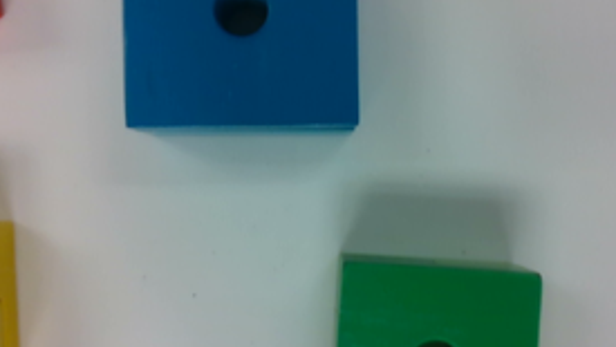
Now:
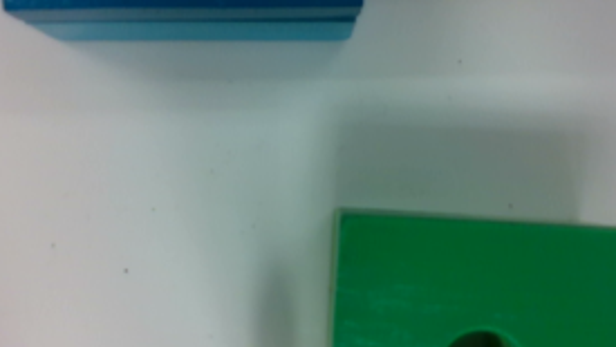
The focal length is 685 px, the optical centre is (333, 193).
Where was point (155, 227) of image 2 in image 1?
[214, 264]
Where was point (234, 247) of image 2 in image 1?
[269, 279]
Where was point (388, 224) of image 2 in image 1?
[375, 268]
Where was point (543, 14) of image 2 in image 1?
[488, 119]
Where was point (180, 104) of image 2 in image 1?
[233, 179]
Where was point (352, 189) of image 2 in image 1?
[353, 239]
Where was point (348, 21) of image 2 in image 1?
[349, 129]
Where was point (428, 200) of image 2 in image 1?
[406, 248]
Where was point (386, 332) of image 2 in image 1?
[372, 340]
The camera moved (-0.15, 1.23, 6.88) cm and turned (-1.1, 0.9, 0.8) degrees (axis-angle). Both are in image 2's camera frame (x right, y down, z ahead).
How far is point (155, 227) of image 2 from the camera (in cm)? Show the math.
Match in image 1: (214, 264)
Lens distortion: small
Corrected for the turn = (214, 264) rotated by (1.1, -0.9, -0.8) degrees = (204, 253)
Parallax in x = 204 − 155 = 49 px
Pixels from centre = 204 − 333 = -129 px
Depth = (focal length × move right − pixels from centre × move ahead) ÷ parallax = (685 × (-0.15) − (-129) × 6.88) ÷ 49 = (-102.75 − (-887.52)) ÷ 49 = 784.77 ÷ 49 = 16.0 cm
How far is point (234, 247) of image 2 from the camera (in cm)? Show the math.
Match in image 1: (269, 279)
Lens distortion: small
Corrected for the turn = (269, 279) rotated by (1.1, -0.9, -0.8) degrees = (259, 267)
Parallax in x = 259 − 234 = 25 px
Pixels from centre = 259 − 333 = -74 px
Depth = (focal length × move right − pixels from centre × move ahead) ÷ parallax = (685 × (-0.15) − (-74) × 6.88) ÷ 25 = (-102.75 − (-509.12)) ÷ 25 = 406.37 ÷ 25 = 16.3 cm
